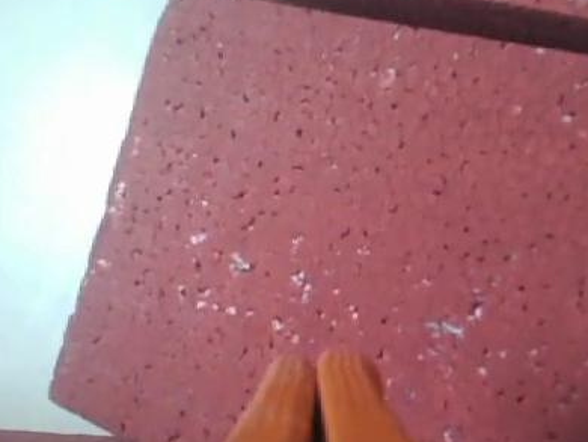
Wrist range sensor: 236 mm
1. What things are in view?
Red brick-like blocks, orange gripper fingers, a pale surface
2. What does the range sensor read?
236 mm
3. Tell me the distance between the camera and the point seen at x=447, y=228. Measure in centimetres. Tell me briefly.
Approximately 16.3 cm.
4. depth check: point x=29, y=175 vs point x=486, y=376, which is farther
Tell me briefly.
Looks like point x=29, y=175.
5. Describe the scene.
A reddish, brick-like block fills most of the view, with a bright, pale surface to its left. Part of another red piece shows along the top edge beyond a dark gap. Two orange gripper fingertips reach in from the bottom.
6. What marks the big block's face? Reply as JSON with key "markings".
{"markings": ["small dark pits", "whitish specks"]}
7. what is distance of point x=361, y=104 to the camera
Measure in centimetres. Tell me briefly.
The camera is 17.4 cm from point x=361, y=104.
8. How far off is point x=29, y=175 from the point seen at x=447, y=228? Measure in centimetres. Tell me briefly.
Just about 18.1 cm.
